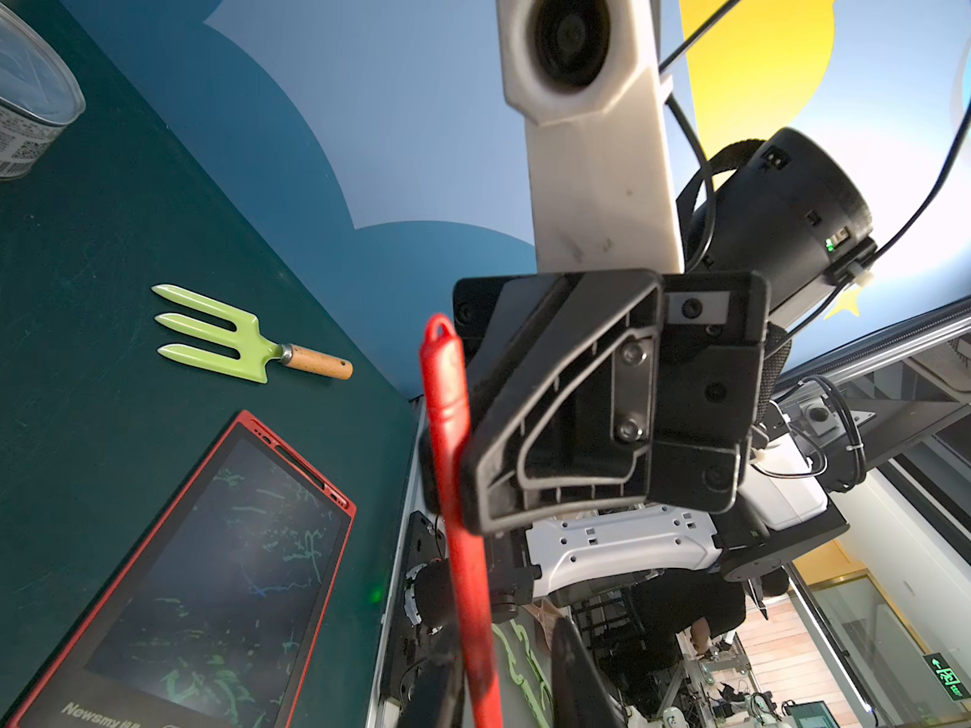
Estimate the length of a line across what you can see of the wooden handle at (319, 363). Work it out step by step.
Physical size ≈ 7.7 cm
Opposite edges: (283, 353), (352, 373)
Size in the image = sqrt((352 - 283)^2 + (373 - 353)^2) = 72 px
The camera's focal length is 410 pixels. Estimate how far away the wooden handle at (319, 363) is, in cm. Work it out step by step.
Distance from the camera = focal length * physical size / size in the image = 410 * 7.7 / 72 = 43.8 cm
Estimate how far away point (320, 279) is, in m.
0.528
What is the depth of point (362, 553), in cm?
41.5
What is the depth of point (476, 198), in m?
0.506
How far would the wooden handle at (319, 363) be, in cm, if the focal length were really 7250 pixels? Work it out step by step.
Distance from the camera = focal length * physical size / size in the image = 7250 * 7.7 / 72 = 775.3 cm
